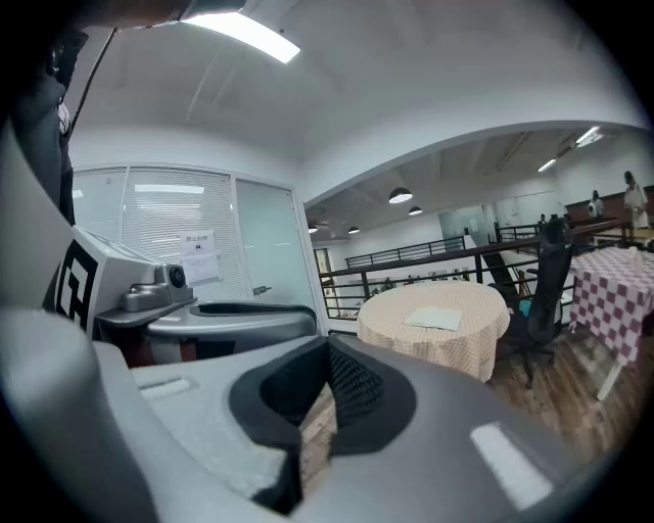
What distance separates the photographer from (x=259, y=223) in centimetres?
180.4

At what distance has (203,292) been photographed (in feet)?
3.927

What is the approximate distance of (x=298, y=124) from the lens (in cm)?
217.2

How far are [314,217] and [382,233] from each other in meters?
3.952

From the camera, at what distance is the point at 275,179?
205.4 centimetres

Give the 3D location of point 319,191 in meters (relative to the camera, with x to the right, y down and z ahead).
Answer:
(-0.141, -1.101, 2.258)

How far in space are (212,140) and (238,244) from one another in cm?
138.1

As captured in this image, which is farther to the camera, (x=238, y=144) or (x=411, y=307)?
(x=238, y=144)

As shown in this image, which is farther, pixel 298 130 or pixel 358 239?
pixel 358 239

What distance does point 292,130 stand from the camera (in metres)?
2.273

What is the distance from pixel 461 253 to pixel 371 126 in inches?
77.28

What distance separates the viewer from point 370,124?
5.407ft

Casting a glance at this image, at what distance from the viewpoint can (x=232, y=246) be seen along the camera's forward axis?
1487 mm

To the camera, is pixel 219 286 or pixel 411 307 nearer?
pixel 411 307

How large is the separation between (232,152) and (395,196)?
3.095 metres

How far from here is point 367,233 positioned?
8.499 meters

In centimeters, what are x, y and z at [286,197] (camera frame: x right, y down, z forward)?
(-64.3, -99.9, 222.3)
